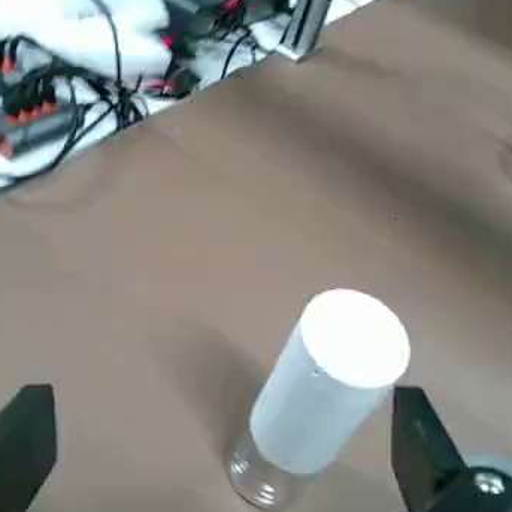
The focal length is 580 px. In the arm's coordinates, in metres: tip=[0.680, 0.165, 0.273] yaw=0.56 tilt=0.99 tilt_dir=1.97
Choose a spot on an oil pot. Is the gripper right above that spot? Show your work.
Oil pot: at (323, 390)
Spot straight below the gripper: below the image
Offset right in the image ≈ 0.068 m
Offset up in the image ≈ 0.078 m
Image right, in the arm's axes = (cos(yaw), sin(yaw)) = (cos(0.56), sin(0.56)) = (0.847, 0.531)
Image up, in the arm's axes = (-sin(yaw), cos(yaw)) = (-0.531, 0.847)
Move = offset right * image right + offset up * image up = 0.068 * (0.847, 0.531) + 0.078 * (-0.531, 0.847) = (0.016, 0.102) m
Target = tip + move = (0.680, 0.165) + (0.016, 0.102) = (0.696, 0.267) m
Length of the move = sqrt(0.016^2 + 0.102^2) = 0.103 m
Lined up (within 0.02 m)? 0.103 >= 0.02, so no
